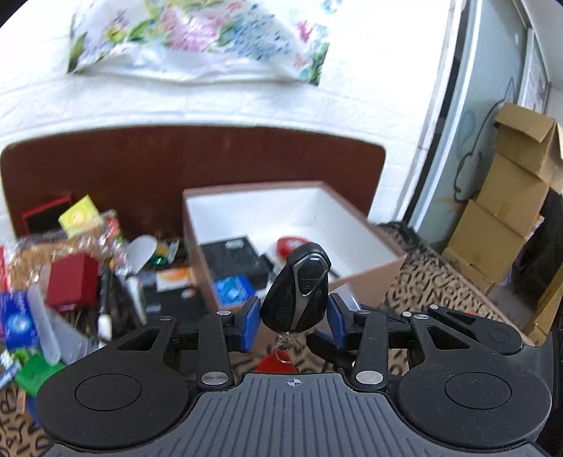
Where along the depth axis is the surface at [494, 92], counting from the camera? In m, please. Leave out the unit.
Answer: 0.790
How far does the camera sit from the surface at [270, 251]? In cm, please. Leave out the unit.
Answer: 52.2
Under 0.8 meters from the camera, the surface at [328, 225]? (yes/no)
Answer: yes
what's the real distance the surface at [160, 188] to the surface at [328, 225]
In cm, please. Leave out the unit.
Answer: 35.4
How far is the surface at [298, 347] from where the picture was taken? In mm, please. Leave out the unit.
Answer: 362
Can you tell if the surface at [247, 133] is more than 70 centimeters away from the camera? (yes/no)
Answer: no
